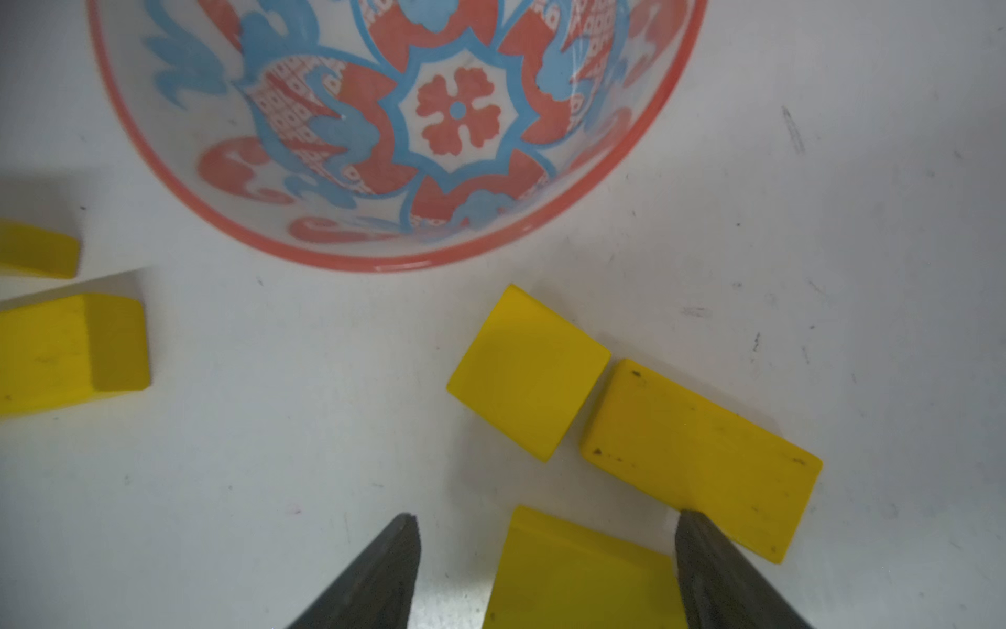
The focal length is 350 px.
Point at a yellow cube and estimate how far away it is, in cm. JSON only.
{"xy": [525, 376], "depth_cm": 8.9}
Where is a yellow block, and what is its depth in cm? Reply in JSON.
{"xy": [682, 448], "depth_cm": 9.6}
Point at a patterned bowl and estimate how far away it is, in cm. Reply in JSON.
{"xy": [372, 134], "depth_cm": 11.2}
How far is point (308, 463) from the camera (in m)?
0.118
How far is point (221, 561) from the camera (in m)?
0.116
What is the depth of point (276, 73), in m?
0.103
